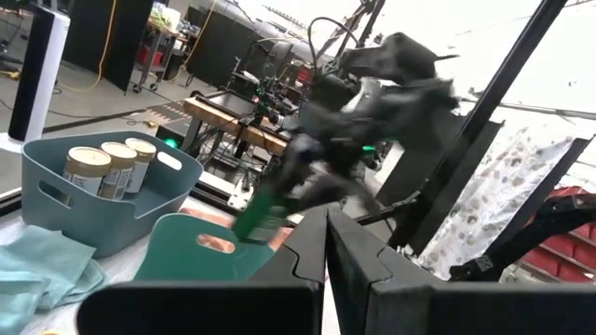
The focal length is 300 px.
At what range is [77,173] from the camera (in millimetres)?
463

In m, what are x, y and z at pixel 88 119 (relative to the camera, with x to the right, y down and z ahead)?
(-2.049, -0.488, 2.889)

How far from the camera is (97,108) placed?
3193 millimetres

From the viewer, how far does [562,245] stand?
13.936 ft

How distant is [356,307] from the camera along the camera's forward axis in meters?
0.070

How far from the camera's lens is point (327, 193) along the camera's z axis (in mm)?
363

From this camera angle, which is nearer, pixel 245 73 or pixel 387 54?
pixel 387 54

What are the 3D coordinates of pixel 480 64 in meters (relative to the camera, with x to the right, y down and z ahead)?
(2.449, -1.426, 4.043)

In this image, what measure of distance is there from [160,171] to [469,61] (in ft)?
15.282

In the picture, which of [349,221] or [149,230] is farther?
[149,230]

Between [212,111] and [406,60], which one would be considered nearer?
[406,60]

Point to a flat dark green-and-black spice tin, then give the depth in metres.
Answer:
(261,221), 0.391 metres

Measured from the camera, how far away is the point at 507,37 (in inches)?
148.97

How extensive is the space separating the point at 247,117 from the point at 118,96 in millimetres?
2837

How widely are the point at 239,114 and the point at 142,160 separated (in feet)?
4.570

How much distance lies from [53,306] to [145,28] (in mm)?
4361

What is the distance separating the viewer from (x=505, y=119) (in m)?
3.126

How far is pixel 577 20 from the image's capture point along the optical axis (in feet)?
10.758
